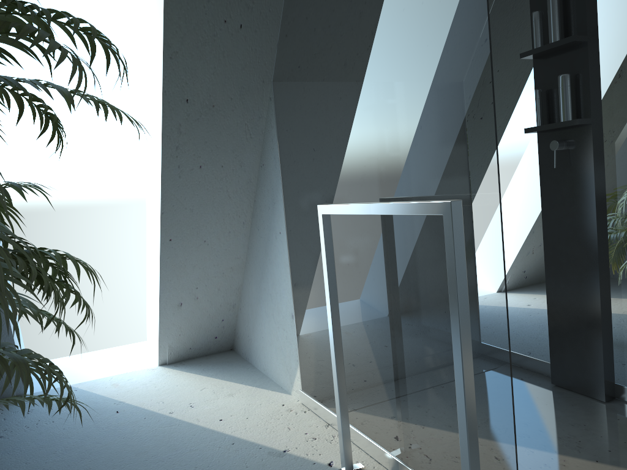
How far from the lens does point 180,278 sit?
8.91ft

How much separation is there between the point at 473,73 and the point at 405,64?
0.26 meters

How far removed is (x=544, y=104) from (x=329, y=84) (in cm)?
95

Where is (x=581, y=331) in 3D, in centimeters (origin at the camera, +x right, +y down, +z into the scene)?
(105, 38, 214)

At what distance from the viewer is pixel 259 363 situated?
2.81 metres

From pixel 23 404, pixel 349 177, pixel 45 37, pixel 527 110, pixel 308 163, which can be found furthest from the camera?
pixel 527 110

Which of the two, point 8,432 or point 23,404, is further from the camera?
point 8,432

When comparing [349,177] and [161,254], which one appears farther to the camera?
[161,254]

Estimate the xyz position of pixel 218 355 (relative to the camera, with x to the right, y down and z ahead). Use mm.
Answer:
(-556, 703, 3171)

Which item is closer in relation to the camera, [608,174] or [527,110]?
[608,174]

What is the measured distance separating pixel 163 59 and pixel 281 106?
477 mm

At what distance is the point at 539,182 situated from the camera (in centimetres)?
231

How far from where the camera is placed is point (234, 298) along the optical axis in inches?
117

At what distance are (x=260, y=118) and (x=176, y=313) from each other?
1.17 meters

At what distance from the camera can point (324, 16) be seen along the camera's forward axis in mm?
1762

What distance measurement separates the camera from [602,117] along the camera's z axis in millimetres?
2011

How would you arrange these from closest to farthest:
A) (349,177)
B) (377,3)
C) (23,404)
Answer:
(23,404)
(377,3)
(349,177)

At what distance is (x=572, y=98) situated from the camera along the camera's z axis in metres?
2.05

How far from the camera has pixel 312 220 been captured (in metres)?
2.03

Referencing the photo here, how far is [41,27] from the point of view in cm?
109

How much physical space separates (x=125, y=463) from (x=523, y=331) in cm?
177

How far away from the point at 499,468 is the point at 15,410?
2.28 m

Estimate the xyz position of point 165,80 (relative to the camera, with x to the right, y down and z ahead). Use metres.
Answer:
(-0.56, -0.58, 2.04)
